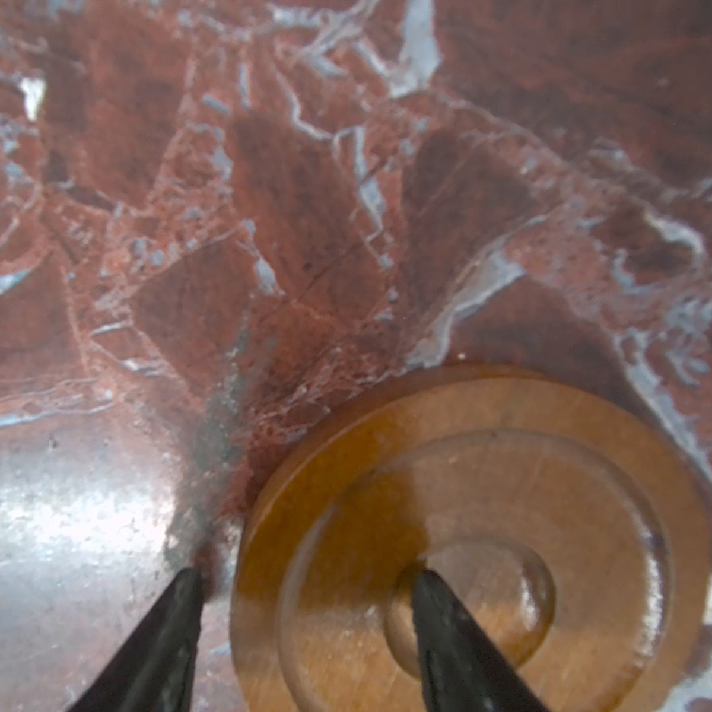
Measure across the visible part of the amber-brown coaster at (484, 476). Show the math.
Physical size ≈ 10.3 cm
Opposite edges: (243, 539), (708, 539)
Size in the image = 708 − 243 = 465 px
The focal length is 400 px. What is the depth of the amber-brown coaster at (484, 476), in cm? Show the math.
Distance from the camera = focal length × physical size ÷ size in the image = 400 × 10.3 ÷ 465 = 8.9 cm
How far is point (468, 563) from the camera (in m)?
0.09
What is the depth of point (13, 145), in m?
0.08
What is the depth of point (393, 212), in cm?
8.1
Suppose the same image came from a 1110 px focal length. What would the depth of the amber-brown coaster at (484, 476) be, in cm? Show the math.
Distance from the camera = focal length × physical size ÷ size in the image = 1110 × 10.3 ÷ 465 = 24.6 cm
